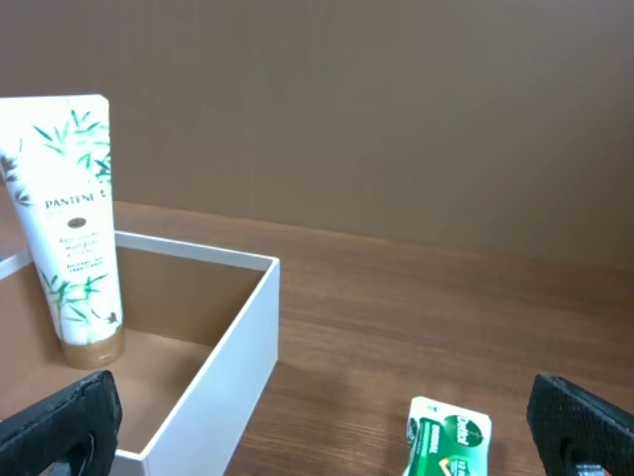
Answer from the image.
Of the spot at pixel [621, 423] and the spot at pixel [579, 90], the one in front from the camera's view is the spot at pixel [621, 423].
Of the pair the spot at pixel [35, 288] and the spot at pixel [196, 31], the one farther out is the spot at pixel [196, 31].
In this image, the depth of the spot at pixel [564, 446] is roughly 81 millimeters.
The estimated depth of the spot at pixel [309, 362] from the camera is 381 millimeters.
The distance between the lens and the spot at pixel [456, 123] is 544 millimeters.
